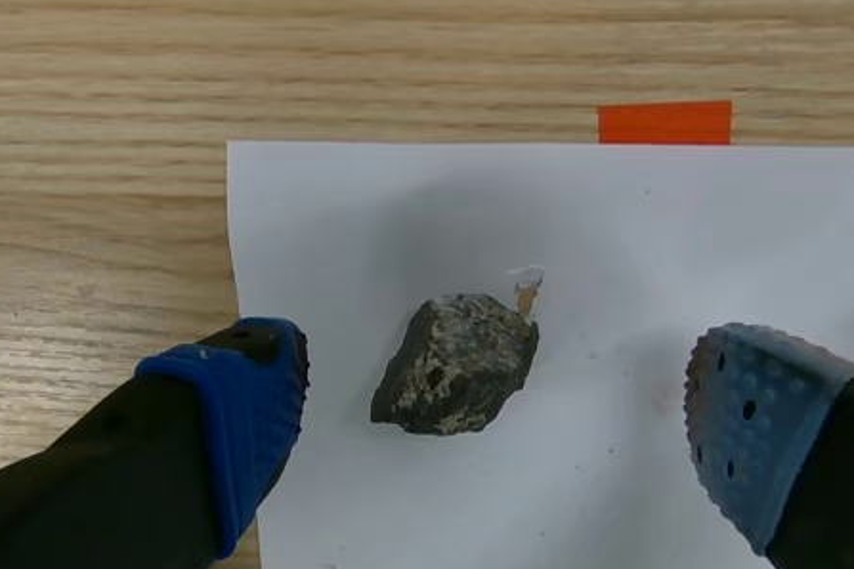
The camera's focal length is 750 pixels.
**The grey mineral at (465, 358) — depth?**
About 11.4 centimetres.

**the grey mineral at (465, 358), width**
About 1.8 centimetres.

